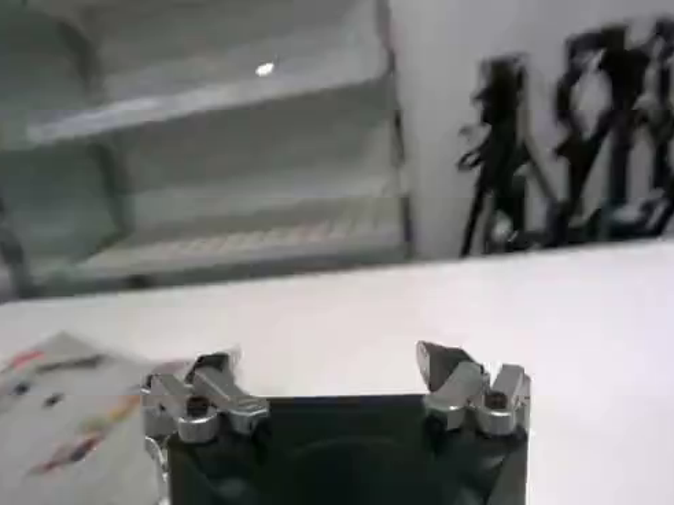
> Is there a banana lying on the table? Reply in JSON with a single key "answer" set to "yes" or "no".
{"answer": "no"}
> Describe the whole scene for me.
A black and silver gripper reaches over a white tabletop, with a pale item with colourful markings at the left. Behind the table there is a shelving unit or cabinet on the left and some dark, blurry equipment against a light wall on the right. The picture is rather blurry.
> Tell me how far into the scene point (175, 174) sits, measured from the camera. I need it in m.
The depth is 1.44 meters.
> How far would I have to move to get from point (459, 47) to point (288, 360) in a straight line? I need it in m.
My estimate is 1.25 meters.
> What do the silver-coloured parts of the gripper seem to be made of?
Metal, by the look of it
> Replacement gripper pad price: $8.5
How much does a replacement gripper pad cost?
A replacement gripper pad costs $8.5.
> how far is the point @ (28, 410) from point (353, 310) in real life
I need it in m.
Around 0.38 meters, point to point.
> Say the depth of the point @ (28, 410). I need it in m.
That's 0.47 meters.
